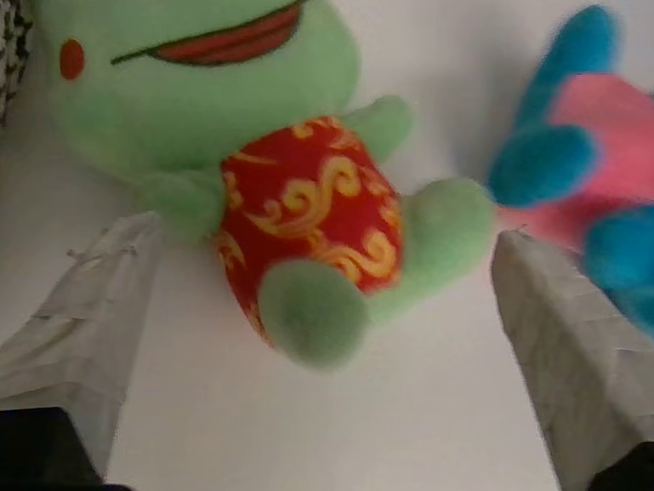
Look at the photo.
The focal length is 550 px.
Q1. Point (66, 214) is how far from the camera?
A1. 22.4 cm.

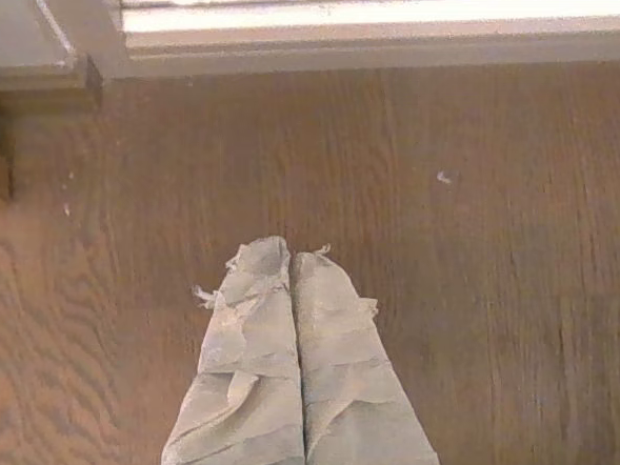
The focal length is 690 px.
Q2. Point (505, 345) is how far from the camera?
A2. 62.4 cm.

